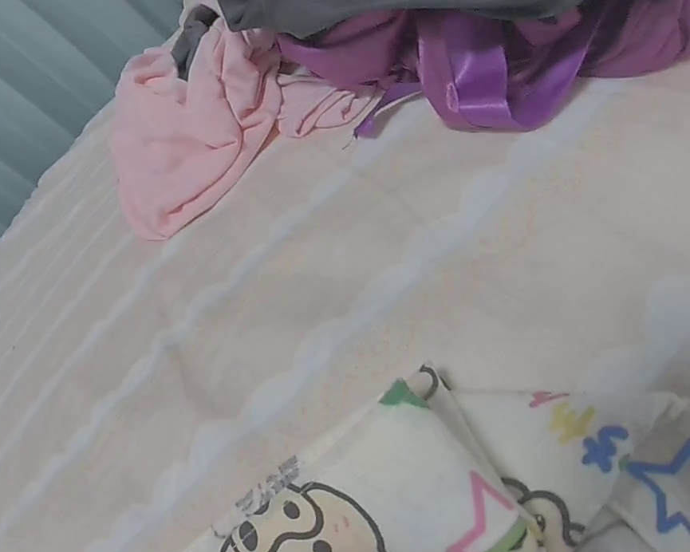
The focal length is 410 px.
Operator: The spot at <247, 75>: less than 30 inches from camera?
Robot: Yes.
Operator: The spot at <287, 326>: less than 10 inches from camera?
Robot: Yes.
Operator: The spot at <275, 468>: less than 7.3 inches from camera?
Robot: Yes.
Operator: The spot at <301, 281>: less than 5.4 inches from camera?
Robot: No.
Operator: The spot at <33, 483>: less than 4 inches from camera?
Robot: No.
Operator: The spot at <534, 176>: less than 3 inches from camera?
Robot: No.
